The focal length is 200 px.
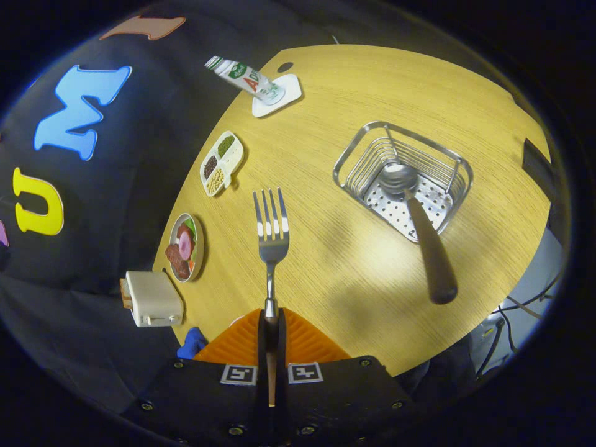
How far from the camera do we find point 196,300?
1.275 ft

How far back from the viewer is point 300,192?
288mm

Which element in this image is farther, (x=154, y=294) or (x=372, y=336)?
(x=154, y=294)

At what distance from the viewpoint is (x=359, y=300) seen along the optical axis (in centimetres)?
20.3

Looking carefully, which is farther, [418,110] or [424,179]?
[418,110]

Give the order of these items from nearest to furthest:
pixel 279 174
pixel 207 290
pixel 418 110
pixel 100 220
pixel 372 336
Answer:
pixel 372 336, pixel 418 110, pixel 279 174, pixel 207 290, pixel 100 220

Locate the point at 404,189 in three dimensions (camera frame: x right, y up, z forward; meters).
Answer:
(0.111, 0.041, 0.188)

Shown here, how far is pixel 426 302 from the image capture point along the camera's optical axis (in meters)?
0.158

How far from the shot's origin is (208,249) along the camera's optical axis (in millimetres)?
391

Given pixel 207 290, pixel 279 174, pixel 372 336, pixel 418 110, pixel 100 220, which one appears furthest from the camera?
pixel 100 220

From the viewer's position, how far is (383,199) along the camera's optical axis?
20.7 cm

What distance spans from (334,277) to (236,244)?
0.190 metres

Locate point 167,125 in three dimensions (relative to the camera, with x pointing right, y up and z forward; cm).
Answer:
(-34.2, 31.7, 40.7)

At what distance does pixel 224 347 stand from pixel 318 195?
0.755 feet

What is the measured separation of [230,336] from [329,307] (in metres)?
0.155

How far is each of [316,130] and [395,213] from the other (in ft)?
0.668

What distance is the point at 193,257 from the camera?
369mm

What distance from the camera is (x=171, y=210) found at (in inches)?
22.93

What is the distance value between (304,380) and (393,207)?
19.6 cm

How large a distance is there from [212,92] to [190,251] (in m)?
0.507

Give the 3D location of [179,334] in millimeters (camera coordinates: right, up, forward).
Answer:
(-332, -369, 430)

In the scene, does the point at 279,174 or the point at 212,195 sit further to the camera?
the point at 212,195

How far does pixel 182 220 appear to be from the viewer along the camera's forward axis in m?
0.455
